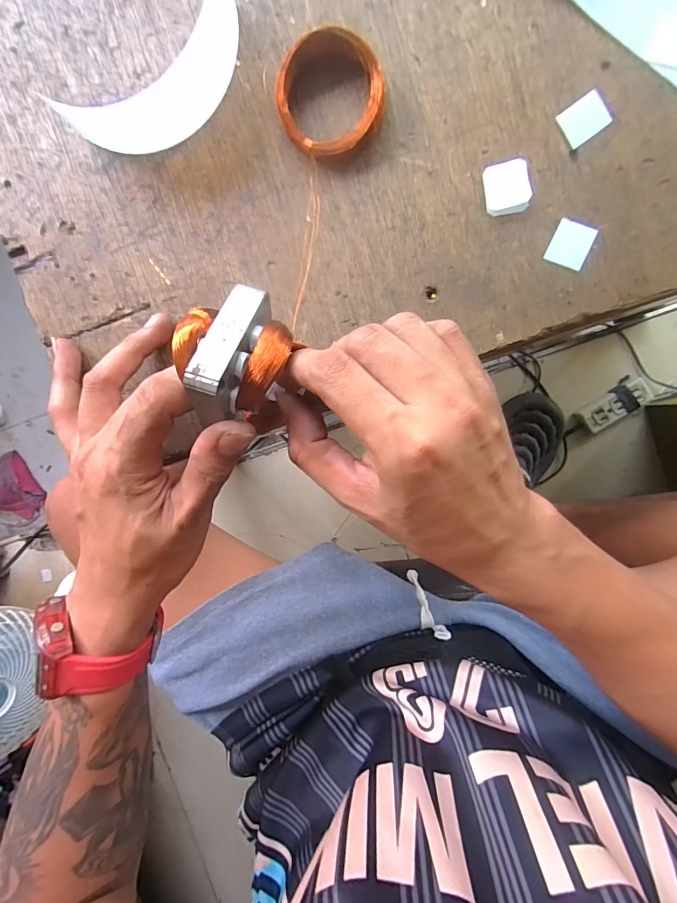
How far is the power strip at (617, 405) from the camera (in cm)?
66.5
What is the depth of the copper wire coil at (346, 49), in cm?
20.8
